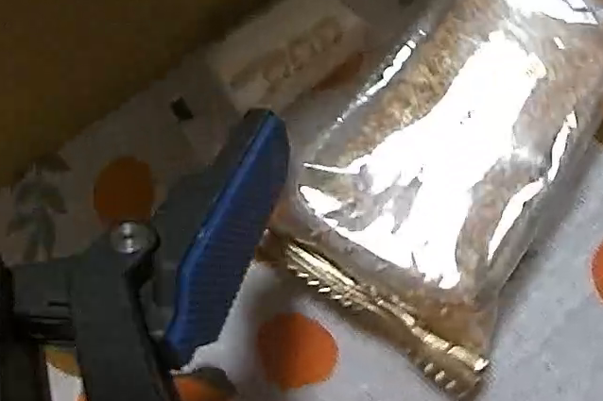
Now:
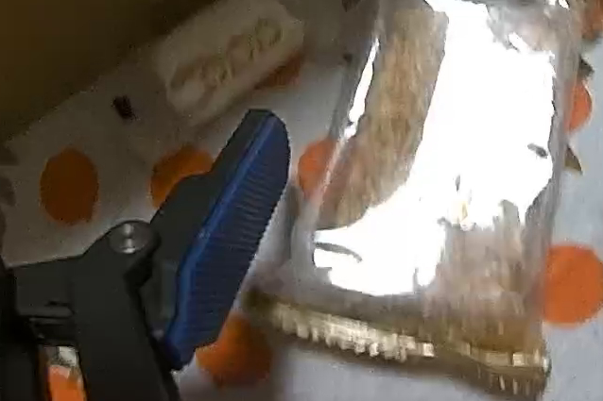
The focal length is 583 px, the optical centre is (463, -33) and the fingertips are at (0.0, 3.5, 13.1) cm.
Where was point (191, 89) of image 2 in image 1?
[252, 89]
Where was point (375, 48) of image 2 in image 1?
[409, 46]
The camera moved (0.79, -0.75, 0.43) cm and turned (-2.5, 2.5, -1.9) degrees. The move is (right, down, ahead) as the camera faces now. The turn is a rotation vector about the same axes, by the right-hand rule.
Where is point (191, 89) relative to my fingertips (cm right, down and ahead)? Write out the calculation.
Match in image 1: (252, 89)
Lens distortion: too large to triangulate
Estimated depth: about 12.6 cm
Right of the camera: about -6.5 cm
Down from the camera: about 2.9 cm
From the fingertips = (right, down, depth) - fingertips = (-6.5, 2.9, 12.6) - (0.0, 3.5, 13.1) = (-6.5, -0.6, -0.5) cm
If I closed now, would that point be between the fingertips? no
